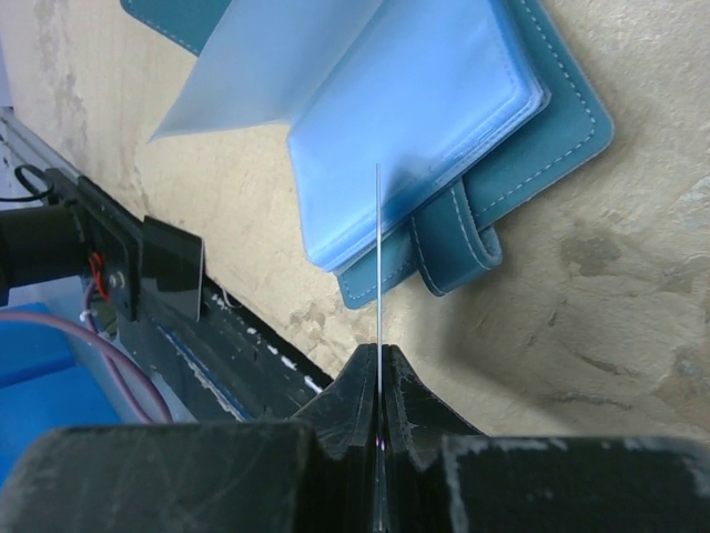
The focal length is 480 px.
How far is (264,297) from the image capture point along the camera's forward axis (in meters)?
0.258

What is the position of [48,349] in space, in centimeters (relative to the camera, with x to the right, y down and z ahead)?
(-35.0, 9.5, 57.0)

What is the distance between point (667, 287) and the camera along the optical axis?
4.49 inches

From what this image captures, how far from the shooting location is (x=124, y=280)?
0.381 meters

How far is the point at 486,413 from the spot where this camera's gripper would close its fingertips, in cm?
4.8

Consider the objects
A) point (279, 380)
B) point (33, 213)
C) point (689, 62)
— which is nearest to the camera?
point (689, 62)

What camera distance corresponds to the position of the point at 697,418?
0.115m

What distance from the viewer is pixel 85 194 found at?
1.415 ft

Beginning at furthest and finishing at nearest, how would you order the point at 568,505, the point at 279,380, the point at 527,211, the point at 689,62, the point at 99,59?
the point at 99,59
the point at 279,380
the point at 527,211
the point at 689,62
the point at 568,505

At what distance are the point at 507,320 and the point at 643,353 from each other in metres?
0.041

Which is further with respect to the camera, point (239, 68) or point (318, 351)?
point (318, 351)

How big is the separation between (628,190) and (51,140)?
1.772 feet

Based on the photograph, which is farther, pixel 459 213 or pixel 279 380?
pixel 279 380

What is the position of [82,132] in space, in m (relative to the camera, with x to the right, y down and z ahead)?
(-0.227, -0.112, 0.417)

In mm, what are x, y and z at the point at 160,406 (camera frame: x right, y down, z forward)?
(-136, 99, 345)

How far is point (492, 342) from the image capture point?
6.19 inches

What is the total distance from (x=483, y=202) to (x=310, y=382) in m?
0.145

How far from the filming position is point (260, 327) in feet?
0.882

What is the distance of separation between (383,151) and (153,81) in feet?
0.705

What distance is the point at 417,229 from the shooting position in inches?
5.45

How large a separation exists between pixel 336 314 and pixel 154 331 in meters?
0.216

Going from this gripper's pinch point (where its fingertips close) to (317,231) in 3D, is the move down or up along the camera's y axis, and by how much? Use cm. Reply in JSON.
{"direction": "up", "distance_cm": 4.0}

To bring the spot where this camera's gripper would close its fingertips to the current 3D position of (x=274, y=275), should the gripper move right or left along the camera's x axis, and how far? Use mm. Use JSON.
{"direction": "left", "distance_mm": 48}

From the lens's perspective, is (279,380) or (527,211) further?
(279,380)

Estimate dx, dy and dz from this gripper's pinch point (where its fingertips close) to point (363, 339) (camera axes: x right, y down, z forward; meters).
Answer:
(-0.004, 0.003, 0.058)

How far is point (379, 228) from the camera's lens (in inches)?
5.72
